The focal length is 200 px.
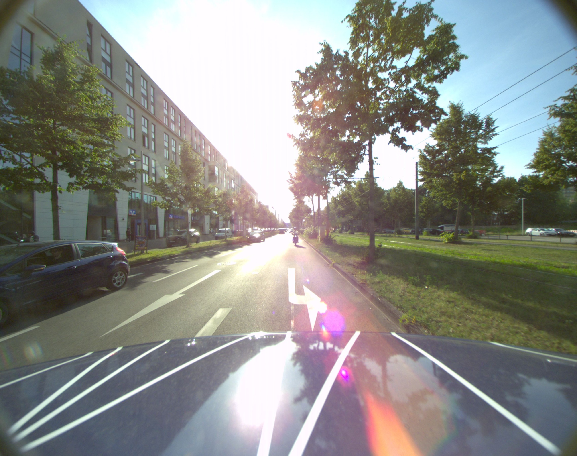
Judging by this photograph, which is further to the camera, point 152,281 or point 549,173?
point 549,173

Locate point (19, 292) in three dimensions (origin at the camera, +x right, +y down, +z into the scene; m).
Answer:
(-4.87, 1.11, 3.65)

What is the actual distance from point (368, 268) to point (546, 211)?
116m

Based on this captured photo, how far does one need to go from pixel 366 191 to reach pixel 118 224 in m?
36.3

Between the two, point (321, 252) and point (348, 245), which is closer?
point (321, 252)

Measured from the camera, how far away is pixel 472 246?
15400 millimetres

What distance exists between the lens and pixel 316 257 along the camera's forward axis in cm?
1153

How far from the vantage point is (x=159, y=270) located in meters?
9.16

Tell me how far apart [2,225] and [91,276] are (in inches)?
888

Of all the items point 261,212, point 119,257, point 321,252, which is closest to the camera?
point 119,257

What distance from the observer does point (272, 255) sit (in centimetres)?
1266

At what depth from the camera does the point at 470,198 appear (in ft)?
93.9

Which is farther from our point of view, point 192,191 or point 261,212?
point 261,212

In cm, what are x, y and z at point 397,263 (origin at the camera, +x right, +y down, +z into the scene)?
(451, 139, 845)

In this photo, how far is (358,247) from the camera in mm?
15277

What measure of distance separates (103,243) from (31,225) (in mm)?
5675

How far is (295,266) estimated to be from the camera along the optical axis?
896 cm

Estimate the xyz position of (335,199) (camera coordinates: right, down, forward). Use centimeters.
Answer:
(1256, -832, 5568)

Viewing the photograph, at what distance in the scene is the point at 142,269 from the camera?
9.77 meters

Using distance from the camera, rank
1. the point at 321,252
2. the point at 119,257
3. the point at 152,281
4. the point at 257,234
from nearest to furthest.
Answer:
the point at 119,257, the point at 152,281, the point at 321,252, the point at 257,234

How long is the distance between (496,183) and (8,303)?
124 feet

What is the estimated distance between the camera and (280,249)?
16601 mm

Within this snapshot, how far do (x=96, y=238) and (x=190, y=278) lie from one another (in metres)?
25.2
